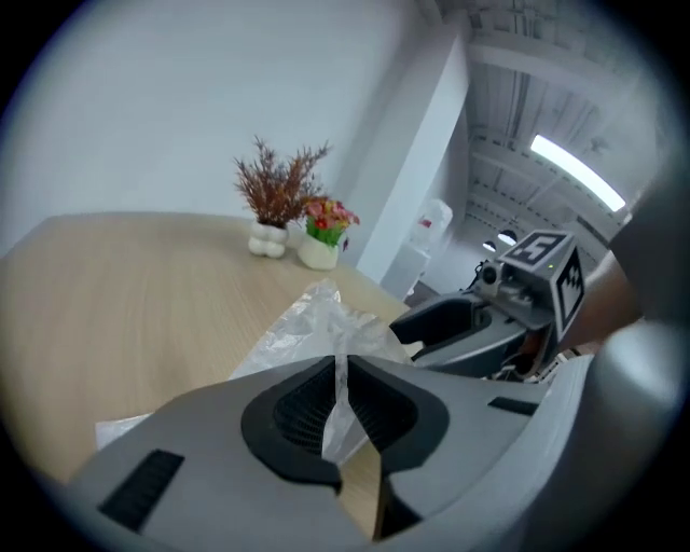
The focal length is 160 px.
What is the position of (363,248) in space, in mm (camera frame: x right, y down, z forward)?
(122, -145, 948)

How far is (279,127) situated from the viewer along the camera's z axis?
50.9 cm

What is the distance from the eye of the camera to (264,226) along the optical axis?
363 millimetres

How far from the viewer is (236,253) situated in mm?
362

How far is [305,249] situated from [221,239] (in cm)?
24.3

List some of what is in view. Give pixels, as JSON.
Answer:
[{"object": "bag", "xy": [320, 321]}]

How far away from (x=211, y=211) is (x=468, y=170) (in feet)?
14.087

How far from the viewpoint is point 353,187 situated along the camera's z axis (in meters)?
0.945

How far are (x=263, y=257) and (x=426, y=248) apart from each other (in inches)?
58.69

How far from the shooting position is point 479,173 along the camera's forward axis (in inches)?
117.45

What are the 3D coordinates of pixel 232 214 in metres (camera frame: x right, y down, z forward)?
(-0.458, -0.245, 0.578)

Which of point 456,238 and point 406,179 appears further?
point 456,238

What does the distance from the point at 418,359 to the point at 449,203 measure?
3.589 m

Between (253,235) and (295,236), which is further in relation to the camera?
(295,236)

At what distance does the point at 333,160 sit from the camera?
0.770m

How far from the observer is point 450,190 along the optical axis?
2.433m

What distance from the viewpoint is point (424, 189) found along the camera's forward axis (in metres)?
1.090

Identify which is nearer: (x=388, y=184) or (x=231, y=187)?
(x=231, y=187)
